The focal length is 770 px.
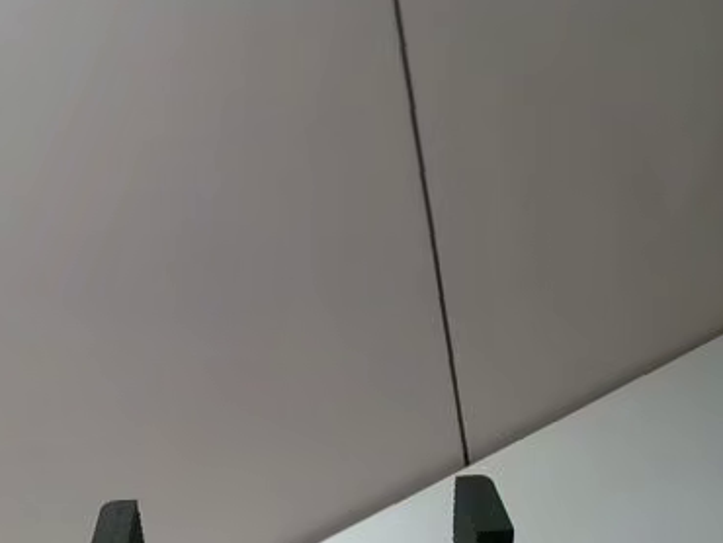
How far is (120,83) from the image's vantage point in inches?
16.55

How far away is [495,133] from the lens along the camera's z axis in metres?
0.566

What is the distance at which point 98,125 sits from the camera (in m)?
0.420

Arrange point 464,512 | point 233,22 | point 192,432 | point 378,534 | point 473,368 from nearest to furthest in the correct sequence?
point 464,512
point 233,22
point 192,432
point 378,534
point 473,368

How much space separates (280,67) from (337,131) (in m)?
0.058

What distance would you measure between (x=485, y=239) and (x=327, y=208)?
0.138m

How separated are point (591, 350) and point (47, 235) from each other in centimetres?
45.7

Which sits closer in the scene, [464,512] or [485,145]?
[464,512]

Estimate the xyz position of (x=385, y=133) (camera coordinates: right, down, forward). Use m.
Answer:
(0.015, -0.092, 0.520)

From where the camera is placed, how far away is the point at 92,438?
459 mm

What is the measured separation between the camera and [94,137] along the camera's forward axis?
420mm

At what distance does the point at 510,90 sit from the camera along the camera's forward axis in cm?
56.4

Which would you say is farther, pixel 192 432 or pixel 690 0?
pixel 690 0

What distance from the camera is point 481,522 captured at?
0.169 meters

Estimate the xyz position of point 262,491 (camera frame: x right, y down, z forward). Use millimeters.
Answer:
(-69, 153, 535)

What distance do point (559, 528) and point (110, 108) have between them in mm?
407

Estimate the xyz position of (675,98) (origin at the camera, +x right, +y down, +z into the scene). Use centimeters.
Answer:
(25.0, -14.0, 64.5)

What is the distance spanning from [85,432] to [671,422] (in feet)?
1.492

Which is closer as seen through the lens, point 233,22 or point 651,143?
point 233,22

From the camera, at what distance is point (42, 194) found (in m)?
0.411

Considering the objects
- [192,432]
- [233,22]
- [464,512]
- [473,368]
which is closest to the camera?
[464,512]

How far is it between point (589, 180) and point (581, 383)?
0.176 metres

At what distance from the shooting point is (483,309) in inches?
23.71
